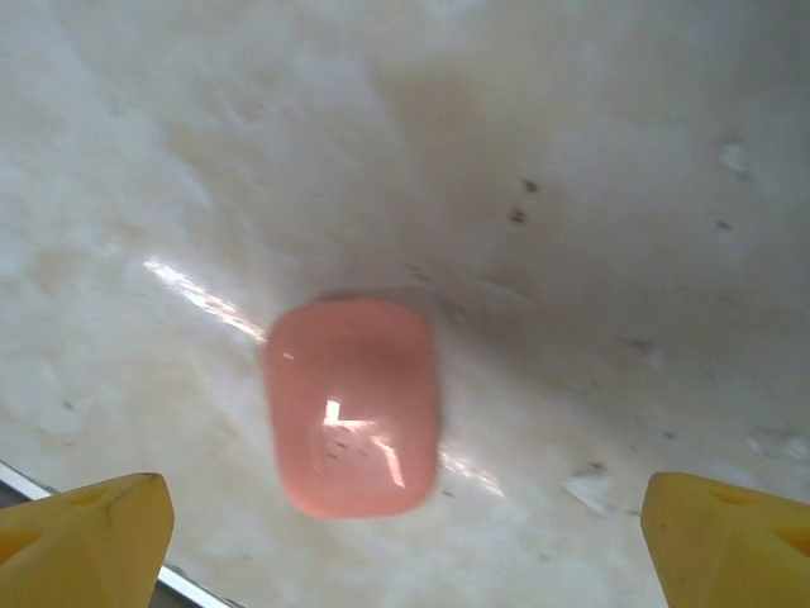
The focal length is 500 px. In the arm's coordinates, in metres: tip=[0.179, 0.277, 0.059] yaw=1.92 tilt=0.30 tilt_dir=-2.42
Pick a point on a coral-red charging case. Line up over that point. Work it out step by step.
Coral-red charging case: pixel (352, 405)
Going straight down, the gripper lands at: (425, 407)
Offset right in the image ≈ -0.019 m
Offset up in the image ≈ 0.003 m
Image right, in the arm's axes = (cos(yaw), sin(yaw)) = (cos(1.92), sin(1.92)) = (-0.342, 0.940)
Image up, in the arm's axes = (-sin(yaw), cos(yaw)) = (-0.940, -0.342)
Move = offset right × image right + offset up × image up = -0.019 × (-0.342, 0.940) + 0.003 × (-0.940, -0.342) = (0.004, -0.019) m
Target = tip + move = (0.179, 0.277) + (0.004, -0.019) = (0.183, 0.258) m
Distance to move = √(0.004² + (-0.019)²) = 0.019 m
Lined up before moving (within 0.02 m)? 0.019 < 0.02, so yes
